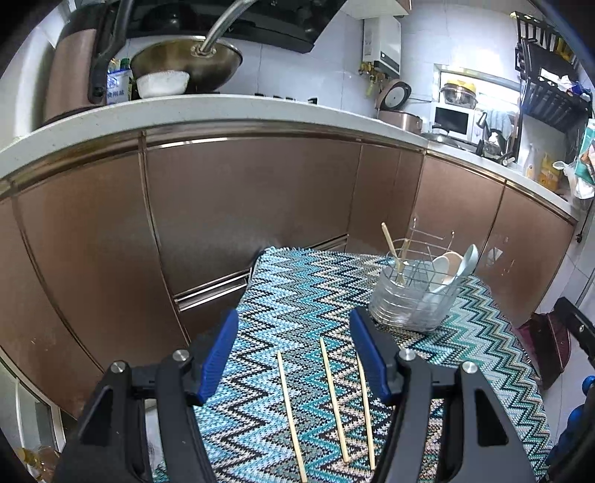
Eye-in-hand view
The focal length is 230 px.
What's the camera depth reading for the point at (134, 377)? Maybe 6.2 cm.
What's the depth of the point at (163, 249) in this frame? 36.9 cm or so.
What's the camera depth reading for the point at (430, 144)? Roughly 89.8 cm from the viewpoint.
